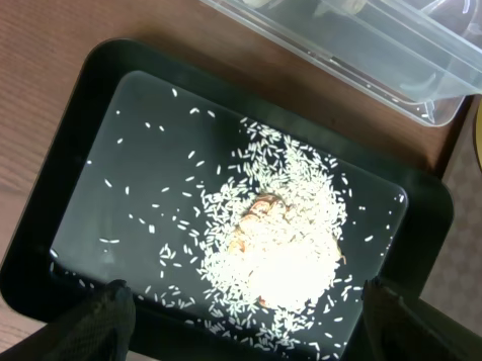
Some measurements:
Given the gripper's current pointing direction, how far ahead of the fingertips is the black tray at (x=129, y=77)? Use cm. 17.6 cm.
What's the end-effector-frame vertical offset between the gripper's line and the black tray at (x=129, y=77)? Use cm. Up by 3.4 cm.
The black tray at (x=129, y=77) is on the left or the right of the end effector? Left.
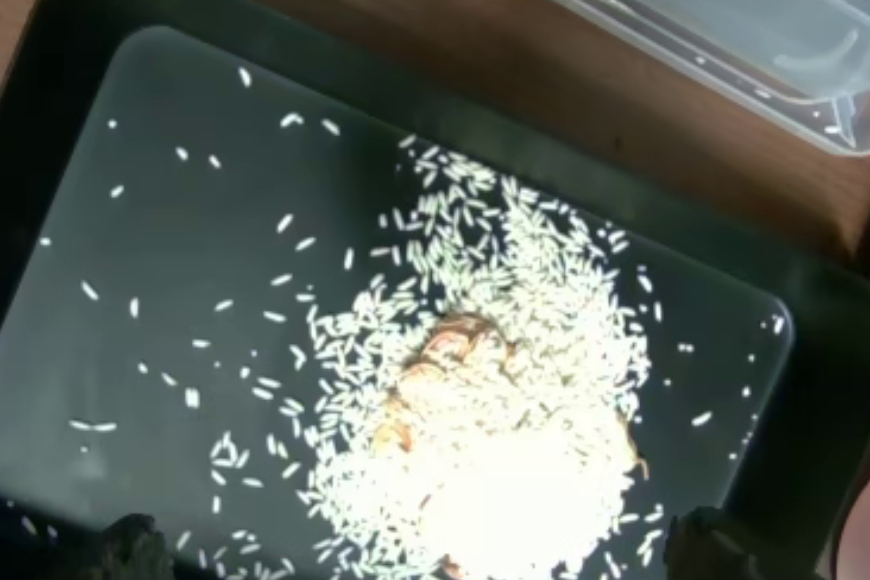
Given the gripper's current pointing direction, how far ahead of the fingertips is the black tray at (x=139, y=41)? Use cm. 17.6 cm.
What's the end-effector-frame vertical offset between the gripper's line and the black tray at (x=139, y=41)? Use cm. Up by 3.4 cm.
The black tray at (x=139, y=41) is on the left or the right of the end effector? Left.
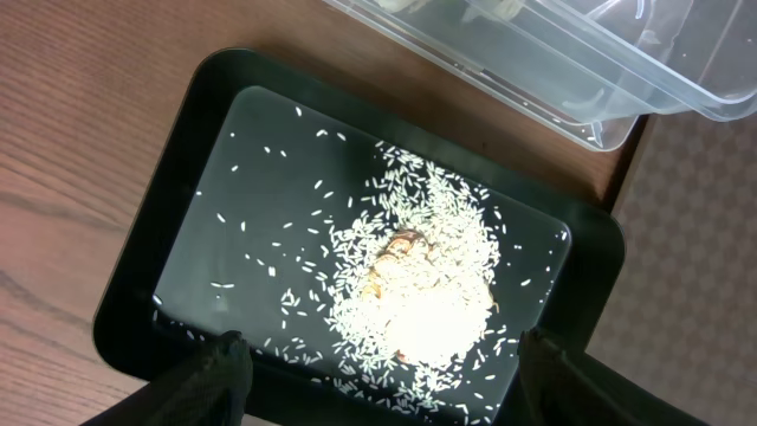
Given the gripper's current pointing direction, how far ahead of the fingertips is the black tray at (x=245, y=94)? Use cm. 17.6 cm.
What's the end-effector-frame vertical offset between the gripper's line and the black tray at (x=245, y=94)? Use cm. Up by 3.4 cm.
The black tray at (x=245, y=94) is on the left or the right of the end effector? Left.
